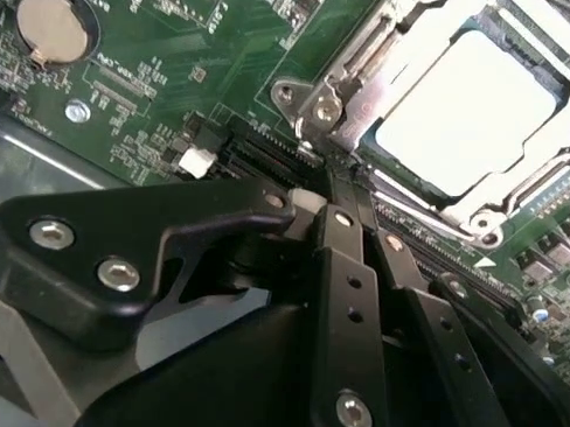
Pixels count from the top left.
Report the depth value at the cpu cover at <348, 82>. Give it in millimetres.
136 mm
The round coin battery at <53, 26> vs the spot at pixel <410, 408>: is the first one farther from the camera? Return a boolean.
True
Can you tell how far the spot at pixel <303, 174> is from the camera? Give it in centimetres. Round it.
16 cm
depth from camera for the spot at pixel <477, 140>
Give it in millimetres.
141 mm
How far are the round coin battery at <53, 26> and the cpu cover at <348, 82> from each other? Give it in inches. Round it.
3 in
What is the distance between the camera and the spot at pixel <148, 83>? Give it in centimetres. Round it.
15 cm
